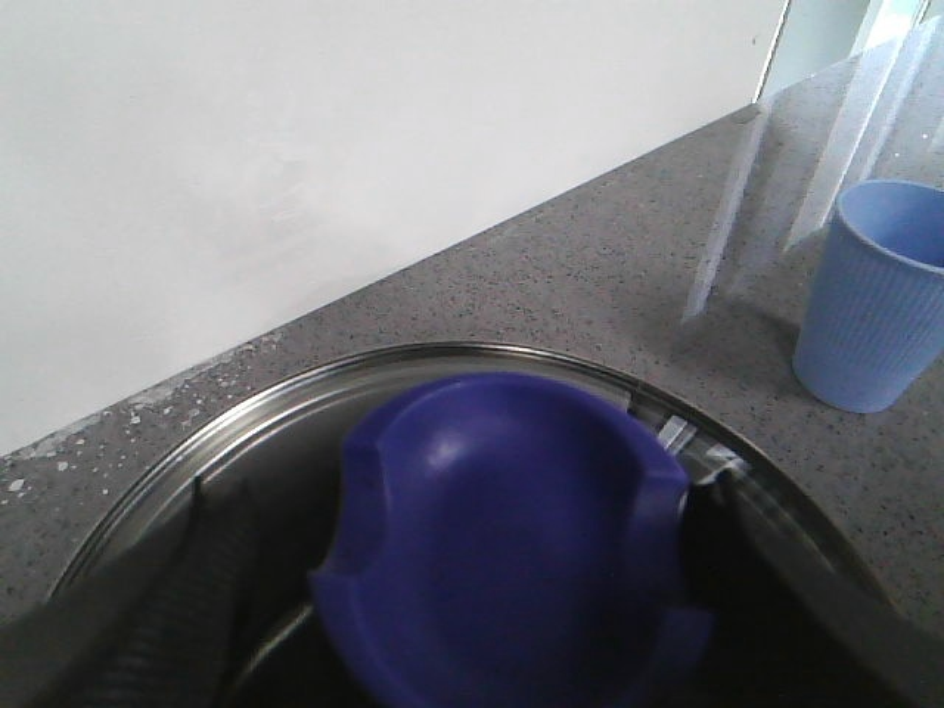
lateral gap from the fingertips to the light-blue ribbed cup: Right: 19.9 cm
remaining stroke from the fingertips to the light-blue ribbed cup: 23.5 cm
